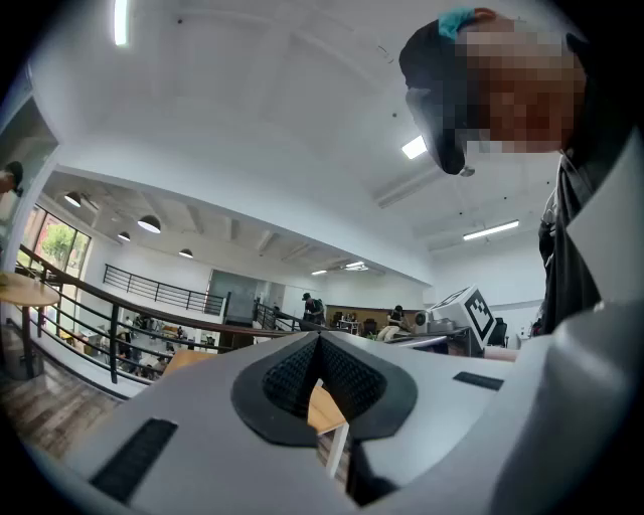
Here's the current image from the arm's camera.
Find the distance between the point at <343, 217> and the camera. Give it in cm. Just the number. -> 204
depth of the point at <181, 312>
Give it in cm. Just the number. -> 417
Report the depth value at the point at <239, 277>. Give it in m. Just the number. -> 5.74
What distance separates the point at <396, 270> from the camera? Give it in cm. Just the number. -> 244
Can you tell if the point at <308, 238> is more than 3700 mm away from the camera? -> No.
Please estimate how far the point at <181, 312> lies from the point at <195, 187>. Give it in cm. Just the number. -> 552
